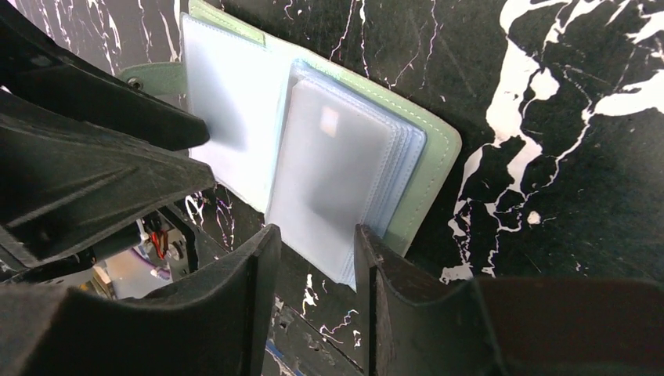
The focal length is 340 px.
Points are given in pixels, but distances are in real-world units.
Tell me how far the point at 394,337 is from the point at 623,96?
8.8 centimetres

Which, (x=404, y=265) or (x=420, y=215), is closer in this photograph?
(x=404, y=265)

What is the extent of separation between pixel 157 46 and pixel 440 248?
0.226 metres

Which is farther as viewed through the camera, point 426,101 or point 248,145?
point 248,145

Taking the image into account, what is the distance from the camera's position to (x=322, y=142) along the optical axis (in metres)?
0.149

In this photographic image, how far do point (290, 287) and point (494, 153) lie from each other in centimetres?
16.5

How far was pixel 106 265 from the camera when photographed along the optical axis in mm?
641

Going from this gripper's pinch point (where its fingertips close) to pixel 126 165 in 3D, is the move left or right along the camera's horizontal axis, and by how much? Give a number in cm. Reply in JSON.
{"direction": "left", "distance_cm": 8.2}

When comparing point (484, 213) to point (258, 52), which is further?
point (258, 52)

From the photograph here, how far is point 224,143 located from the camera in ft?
0.647

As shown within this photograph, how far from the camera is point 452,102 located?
0.386 ft

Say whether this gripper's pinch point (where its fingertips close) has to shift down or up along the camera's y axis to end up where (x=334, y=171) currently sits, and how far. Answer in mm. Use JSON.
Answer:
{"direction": "up", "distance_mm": 26}

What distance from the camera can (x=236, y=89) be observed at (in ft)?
0.570

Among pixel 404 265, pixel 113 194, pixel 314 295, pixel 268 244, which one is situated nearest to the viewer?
pixel 404 265

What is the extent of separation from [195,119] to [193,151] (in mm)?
34

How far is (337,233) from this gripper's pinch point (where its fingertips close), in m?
0.018

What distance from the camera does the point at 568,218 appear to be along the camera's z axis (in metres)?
0.107

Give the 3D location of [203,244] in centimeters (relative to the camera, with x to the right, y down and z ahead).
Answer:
(-11.8, 4.8, 30.8)

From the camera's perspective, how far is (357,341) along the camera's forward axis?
0.204m

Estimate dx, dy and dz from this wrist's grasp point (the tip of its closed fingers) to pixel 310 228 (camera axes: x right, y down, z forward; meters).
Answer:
(-0.004, 0.001, 0.027)

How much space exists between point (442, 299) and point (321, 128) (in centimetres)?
11.4

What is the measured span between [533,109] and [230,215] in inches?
8.13

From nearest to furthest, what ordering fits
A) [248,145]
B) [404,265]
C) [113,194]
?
[404,265] < [113,194] < [248,145]

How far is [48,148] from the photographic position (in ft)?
0.423

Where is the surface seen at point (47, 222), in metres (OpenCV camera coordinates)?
(-0.121, 0.013, 0.143)

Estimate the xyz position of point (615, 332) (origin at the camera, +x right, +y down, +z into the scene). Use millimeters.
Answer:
(26, 13, 31)

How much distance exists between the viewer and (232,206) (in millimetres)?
244
